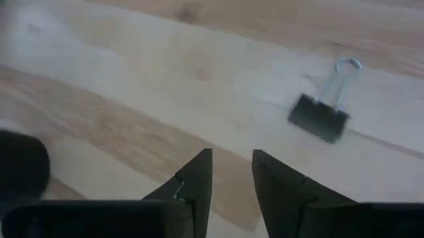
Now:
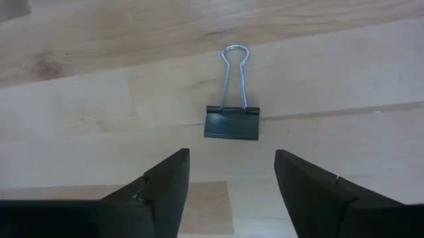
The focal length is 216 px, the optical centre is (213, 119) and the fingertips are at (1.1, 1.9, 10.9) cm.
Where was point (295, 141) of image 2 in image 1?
[369, 163]
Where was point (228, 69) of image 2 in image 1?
[337, 76]
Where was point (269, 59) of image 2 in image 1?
[375, 82]
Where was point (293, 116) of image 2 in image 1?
[377, 138]
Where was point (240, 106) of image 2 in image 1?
[333, 106]
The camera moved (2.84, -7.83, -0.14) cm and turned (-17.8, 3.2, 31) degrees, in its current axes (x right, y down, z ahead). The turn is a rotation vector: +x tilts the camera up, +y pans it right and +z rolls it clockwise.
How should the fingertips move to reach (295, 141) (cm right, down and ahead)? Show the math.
In image 1: (369, 163)
Lens distortion: small
Without the rotation = (369, 163) rotated by (17.8, -3.2, -31) degrees = (341, 14)
Disparity in y = 14 - 141 = -127 px
Pixels from centre = 14 - 119 = -105 px
Depth = (focal length * move down - pixels from centre * move ahead) / disparity = (216 * (-7.83) - (-105) * (-0.14)) / (-127) = (-1691.28 - 14.7) / (-127) = -1705.98 / (-127) = 13.4 cm
Right of the camera = (x - centre x) * depth / focal length = (295 - 213) * 13.4 / 216 = 5.1 cm
Down from the camera = (y - centre y) * depth / focal length = (141 - 119) * 13.4 / 216 = 1.4 cm
From the fingertips = (right, down, depth) - fingertips = (5.1, 1.4, 13.4) - (1.1, 1.9, 10.9) = (4.0, -0.5, 2.5) cm
Between the fingers? no
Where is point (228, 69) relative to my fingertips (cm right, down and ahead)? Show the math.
In image 1: (337, 76)
Lens distortion: small
Without the rotation = (337, 76) rotated by (17.8, -3.2, -31) degrees = (277, -62)
Disparity in y = -62 - 69 = -131 px
Pixels from centre = -62 - 119 = -181 px
Depth = (focal length * move down - pixels from centre * move ahead) / disparity = (216 * (-7.83) - (-181) * (-0.14)) / (-131) = (-1691.28 - 25.34) / (-131) = -1716.62 / (-131) = 13.1 cm
Right of the camera = (x - centre x) * depth / focal length = (228 - 213) * 13.1 / 216 = 0.9 cm
Down from the camera = (y - centre y) * depth / focal length = (69 - 119) * 13.1 / 216 = -3.0 cm
From the fingertips = (right, down, depth) - fingertips = (0.9, -3.0, 13.1) - (1.1, 1.9, 10.9) = (-0.2, -4.9, 2.2) cm
Between the fingers? no
